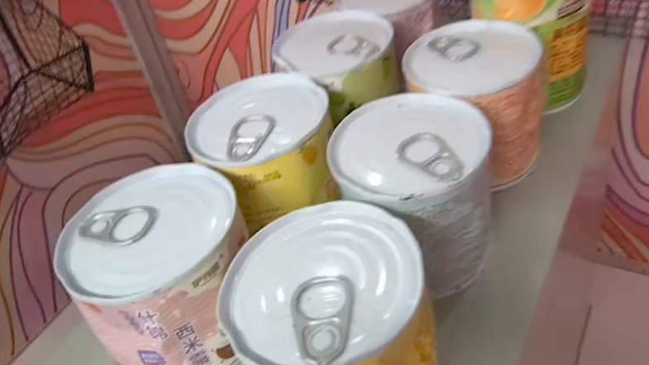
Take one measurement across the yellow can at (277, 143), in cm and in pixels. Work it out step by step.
Real size ≈ 5.8 cm
Endpoints: (217, 169), (330, 121)
Size in the image = √((330 − 217)² + (169 − 121)²) = 123 px
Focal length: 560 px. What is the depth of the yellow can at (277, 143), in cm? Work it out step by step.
Depth = focal length × real size ÷ size in the image = 560 × 5.8 ÷ 123 = 26.4 cm
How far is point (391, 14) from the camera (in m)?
0.37
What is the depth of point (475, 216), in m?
0.25
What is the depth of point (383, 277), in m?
0.20
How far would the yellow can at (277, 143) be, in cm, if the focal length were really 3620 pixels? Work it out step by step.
Depth = focal length × real size ÷ size in the image = 3620 × 5.8 ÷ 123 = 170.7 cm
